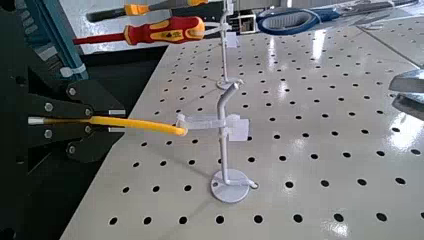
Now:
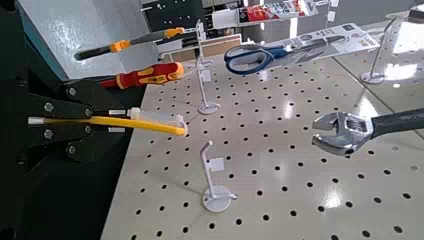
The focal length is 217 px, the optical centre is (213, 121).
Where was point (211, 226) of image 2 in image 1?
[219, 220]
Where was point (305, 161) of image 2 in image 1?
[353, 152]
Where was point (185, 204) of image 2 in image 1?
[187, 187]
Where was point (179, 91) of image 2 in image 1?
[196, 65]
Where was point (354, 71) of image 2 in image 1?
[414, 58]
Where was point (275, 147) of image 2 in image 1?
[311, 132]
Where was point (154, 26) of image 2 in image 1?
hidden
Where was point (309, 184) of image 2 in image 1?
[361, 181]
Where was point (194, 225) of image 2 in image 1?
[196, 216]
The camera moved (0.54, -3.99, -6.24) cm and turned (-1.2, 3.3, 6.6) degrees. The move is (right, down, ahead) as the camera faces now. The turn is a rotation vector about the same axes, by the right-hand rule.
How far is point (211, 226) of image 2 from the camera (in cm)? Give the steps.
In image 1: (219, 220)
Lens distortion: small
Corrected for the turn = (219, 220) rotated by (1.2, -3.3, -6.6) degrees = (217, 214)
Shift in y = 214 - 226 = -12 px
Pixels from centre = 214 - 121 = 93 px
Depth = (focal length · move down - pixels from centre · move ahead) / shift = (217 · (-3.99) - 93 · (-6.24)) / (-12) = (-865.83 - (-580.32)) / (-12) = -285.51 / (-12) = 23.8 cm
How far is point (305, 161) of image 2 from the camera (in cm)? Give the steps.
In image 1: (353, 152)
Lens distortion: small
Corrected for the turn = (353, 152) rotated by (1.2, -3.3, -6.6) degrees = (338, 131)
Shift in x = 338 - 305 = 33 px
Pixels from centre = 338 - 213 = 125 px
Depth = (focal length · move right - pixels from centre · move ahead) / shift = (217 · 0.54 - 125 · (-6.24)) / 33 = (117.18 - (-780)) / 33 = 897.18 / 33 = 27.2 cm
